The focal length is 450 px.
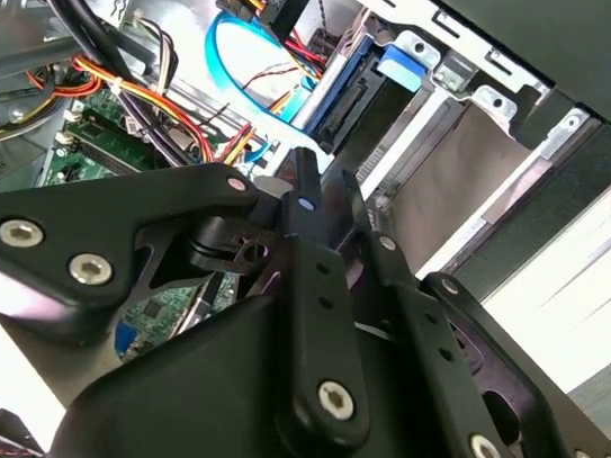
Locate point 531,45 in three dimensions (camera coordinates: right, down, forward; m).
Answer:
(0.071, -0.058, 0.139)

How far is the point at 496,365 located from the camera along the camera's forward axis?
0.338 feet

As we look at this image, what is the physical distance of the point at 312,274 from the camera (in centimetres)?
9.0

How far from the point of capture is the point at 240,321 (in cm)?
8.1

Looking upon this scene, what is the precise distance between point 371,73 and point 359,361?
12.4 cm

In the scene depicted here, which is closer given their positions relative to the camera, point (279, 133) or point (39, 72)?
point (279, 133)

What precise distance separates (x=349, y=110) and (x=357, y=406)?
132 millimetres

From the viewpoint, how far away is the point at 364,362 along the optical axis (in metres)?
0.086

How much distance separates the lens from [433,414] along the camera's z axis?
0.073 m

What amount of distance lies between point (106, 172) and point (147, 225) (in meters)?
0.303

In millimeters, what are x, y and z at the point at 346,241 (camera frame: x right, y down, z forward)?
(12, 4, 130)

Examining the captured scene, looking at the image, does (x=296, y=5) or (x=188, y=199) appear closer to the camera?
(x=188, y=199)

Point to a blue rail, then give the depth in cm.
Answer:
(335, 87), 17.7 cm

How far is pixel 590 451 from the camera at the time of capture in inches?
3.30

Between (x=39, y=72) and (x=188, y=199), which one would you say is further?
(x=39, y=72)

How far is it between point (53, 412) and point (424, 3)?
0.476ft

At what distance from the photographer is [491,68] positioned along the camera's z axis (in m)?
0.148

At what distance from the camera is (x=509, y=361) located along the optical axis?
0.332 ft
